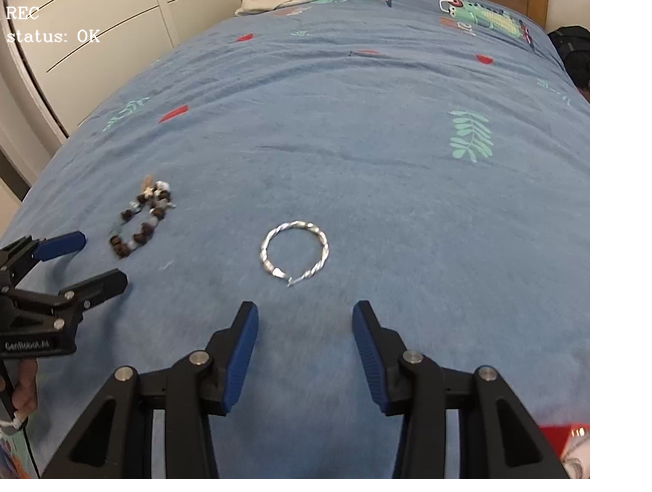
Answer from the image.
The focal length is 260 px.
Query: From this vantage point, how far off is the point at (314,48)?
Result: About 357 millimeters
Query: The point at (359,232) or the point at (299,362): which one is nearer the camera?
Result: The point at (299,362)
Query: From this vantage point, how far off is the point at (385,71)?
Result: About 281 millimeters
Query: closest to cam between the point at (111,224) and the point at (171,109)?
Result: The point at (111,224)
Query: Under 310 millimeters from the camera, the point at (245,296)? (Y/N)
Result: Y
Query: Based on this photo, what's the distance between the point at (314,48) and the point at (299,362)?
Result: About 452 millimeters
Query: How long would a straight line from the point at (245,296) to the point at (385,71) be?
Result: About 324 millimeters
